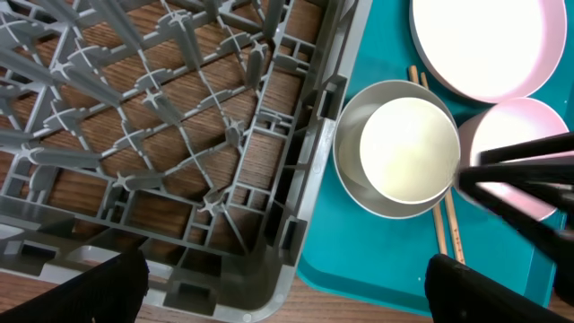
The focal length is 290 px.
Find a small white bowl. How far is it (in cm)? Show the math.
Position in the image: (345, 147)
Endpoints: (396, 80), (396, 218)
Apparent size = 218 - 80 = 138 px
Physical size ≈ 11.7 cm
Distance from the camera = focal length × physical size / apparent size = 290 × 11.7 / 138 = 24.6 cm
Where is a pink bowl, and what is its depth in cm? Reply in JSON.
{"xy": [511, 135], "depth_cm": 27.3}
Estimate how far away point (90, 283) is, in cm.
6.9
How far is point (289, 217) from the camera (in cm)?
19.1
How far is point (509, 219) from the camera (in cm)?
17.4
